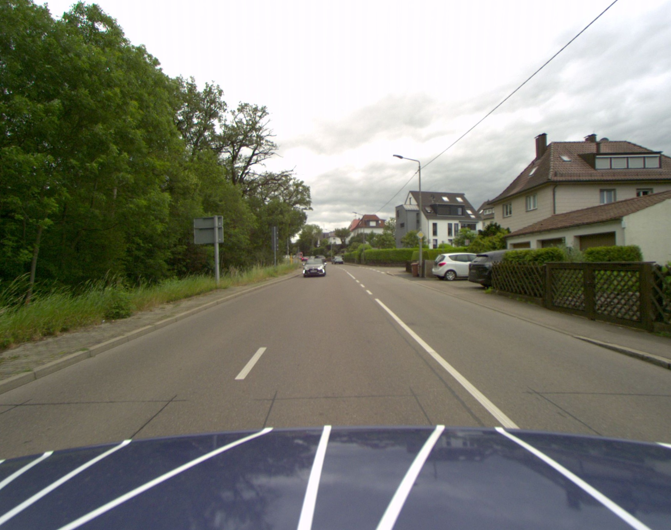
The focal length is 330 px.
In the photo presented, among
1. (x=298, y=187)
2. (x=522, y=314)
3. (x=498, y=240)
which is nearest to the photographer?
(x=522, y=314)

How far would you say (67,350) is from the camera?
240 inches

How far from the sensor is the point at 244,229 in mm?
33984

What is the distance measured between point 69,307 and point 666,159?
3792 centimetres

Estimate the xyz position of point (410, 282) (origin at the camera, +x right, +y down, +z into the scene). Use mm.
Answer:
(4287, 970, 19296)

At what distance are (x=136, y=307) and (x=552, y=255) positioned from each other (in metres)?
12.2

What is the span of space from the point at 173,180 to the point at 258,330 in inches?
617

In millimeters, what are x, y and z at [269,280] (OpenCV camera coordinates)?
(-4501, 1034, 22673)

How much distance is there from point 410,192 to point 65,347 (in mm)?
63402

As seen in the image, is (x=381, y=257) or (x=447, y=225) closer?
(x=381, y=257)

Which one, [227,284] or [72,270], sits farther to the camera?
[227,284]

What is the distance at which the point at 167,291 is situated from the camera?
11.5 metres

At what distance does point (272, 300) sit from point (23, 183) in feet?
26.3

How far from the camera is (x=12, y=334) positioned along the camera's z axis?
5741 mm

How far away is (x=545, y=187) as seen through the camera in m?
25.3

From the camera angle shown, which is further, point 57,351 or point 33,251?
point 33,251

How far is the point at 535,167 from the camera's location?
93.3ft

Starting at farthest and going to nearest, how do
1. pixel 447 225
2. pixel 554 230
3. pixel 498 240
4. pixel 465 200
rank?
1. pixel 465 200
2. pixel 447 225
3. pixel 498 240
4. pixel 554 230

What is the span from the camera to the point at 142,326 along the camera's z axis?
8111 mm

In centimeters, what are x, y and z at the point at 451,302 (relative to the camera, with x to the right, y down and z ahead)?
(400, 129, 1166)

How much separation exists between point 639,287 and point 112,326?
38.0 feet

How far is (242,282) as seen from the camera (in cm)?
1955

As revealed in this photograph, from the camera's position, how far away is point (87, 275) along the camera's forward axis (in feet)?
44.2
